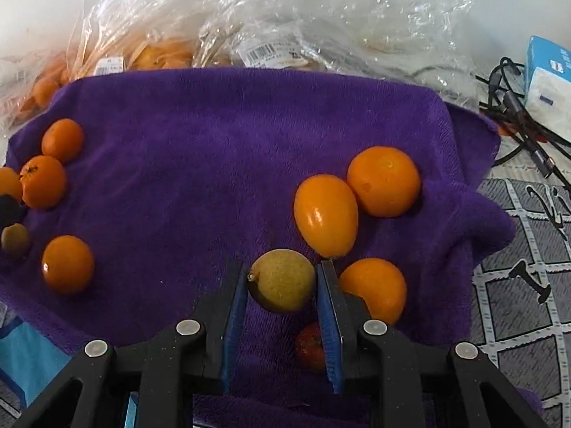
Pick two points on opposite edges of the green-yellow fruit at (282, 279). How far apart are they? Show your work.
Real span ≈ 2.4 cm
Edge pixels: (282, 248), (282, 312)
Span in pixels = 312 - 248 = 64 px
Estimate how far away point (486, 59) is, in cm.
29.7
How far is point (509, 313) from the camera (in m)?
0.116
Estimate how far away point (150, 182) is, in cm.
19.0
